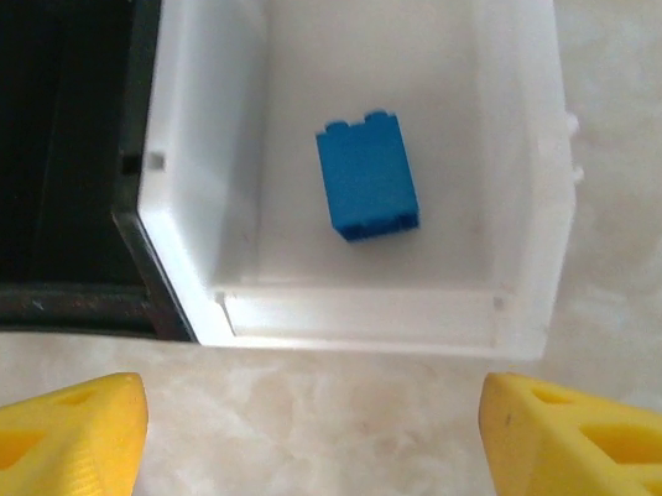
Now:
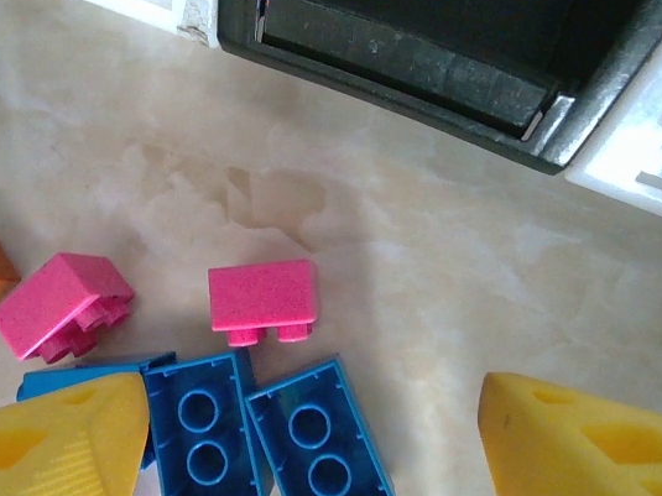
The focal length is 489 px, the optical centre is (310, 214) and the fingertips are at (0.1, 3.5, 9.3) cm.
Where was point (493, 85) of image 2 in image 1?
[115, 304]
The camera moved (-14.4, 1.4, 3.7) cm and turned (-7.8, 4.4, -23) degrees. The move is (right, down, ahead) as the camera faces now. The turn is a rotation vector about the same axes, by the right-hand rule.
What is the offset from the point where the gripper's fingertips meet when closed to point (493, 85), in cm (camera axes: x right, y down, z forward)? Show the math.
Match in image 1: (115, 304)
Lens distortion: small
Without the rotation = (115, 304) rotated by (7.8, -4.4, 23) degrees = (65, 147)
Shift in x = 65 - 493 = -428 px
Pixels from centre = 65 - 310 = -245 px
Depth = (focal length · move right - pixels from centre · move ahead) / shift = (489 · (-14.4) - (-245) · 3.7) / (-428) = (-7041.6 - (-906.5)) / (-428) = -6135.1 / (-428) = 14.3 cm
Right of the camera = (x - centre x) · depth / focal length = (493 - 310) · 14.3 / 489 = 5.4 cm
Down from the camera = (y - centre y) · depth / focal length = (85 - 214) · 14.3 / 489 = -3.8 cm
Offset = (right, down, depth) - fingertips = (5.4, -3.8, 14.3) - (0.1, 3.5, 9.3) = (5.3, -7.3, 5.0) cm
Between the fingers? no
